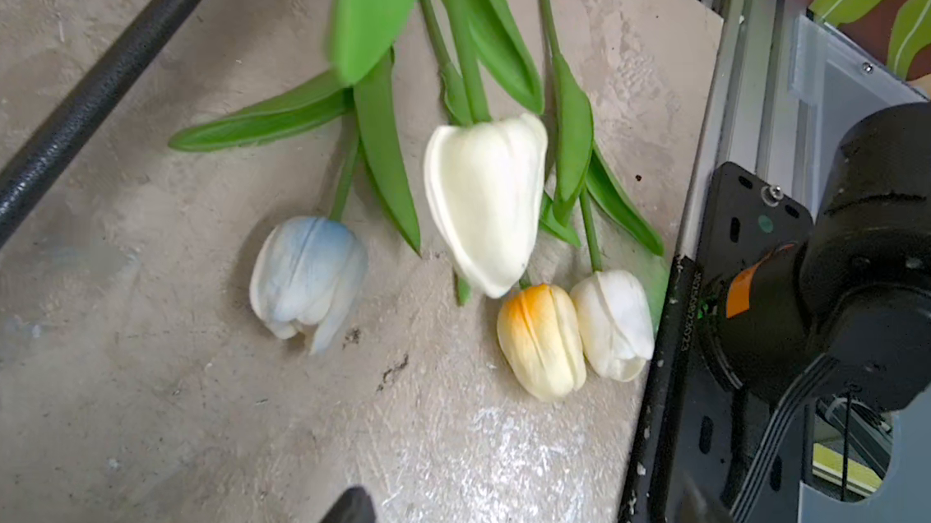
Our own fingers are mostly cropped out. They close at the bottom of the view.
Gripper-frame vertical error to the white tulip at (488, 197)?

Move 22 millimetres up.

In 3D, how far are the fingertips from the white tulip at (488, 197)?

About 77 millimetres straight-line.

